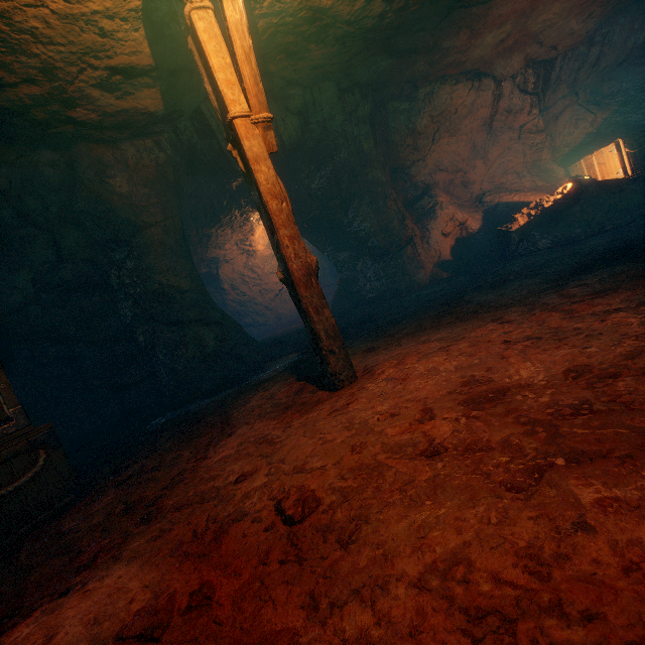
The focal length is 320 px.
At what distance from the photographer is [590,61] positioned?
952 centimetres

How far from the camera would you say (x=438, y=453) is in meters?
1.68

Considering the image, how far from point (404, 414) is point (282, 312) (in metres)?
14.3

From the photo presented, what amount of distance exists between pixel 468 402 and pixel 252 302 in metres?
15.0

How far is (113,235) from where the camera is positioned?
6.41m

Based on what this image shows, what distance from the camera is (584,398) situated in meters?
1.68

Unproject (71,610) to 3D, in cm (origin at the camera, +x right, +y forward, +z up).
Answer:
(-115, 147, -131)

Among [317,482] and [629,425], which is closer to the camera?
[629,425]

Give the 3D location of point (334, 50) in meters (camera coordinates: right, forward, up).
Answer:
(0.21, 5.82, 4.91)

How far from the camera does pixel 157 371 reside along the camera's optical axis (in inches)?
275

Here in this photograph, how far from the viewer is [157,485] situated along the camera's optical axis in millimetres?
2779

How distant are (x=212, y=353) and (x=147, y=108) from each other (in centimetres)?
434

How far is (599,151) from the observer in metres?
8.45

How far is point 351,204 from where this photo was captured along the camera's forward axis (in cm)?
945

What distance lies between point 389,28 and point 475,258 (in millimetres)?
6727

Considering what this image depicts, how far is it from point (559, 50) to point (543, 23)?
169 cm

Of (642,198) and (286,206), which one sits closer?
(286,206)

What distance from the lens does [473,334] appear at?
341 centimetres

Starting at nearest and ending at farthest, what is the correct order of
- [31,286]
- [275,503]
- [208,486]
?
1. [275,503]
2. [208,486]
3. [31,286]

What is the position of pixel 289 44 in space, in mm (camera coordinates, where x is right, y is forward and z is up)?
(-553, 5445, 4688)

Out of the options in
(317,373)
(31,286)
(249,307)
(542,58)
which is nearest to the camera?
(317,373)

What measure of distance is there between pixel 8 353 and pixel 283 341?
524cm

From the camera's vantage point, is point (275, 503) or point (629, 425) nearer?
point (629, 425)
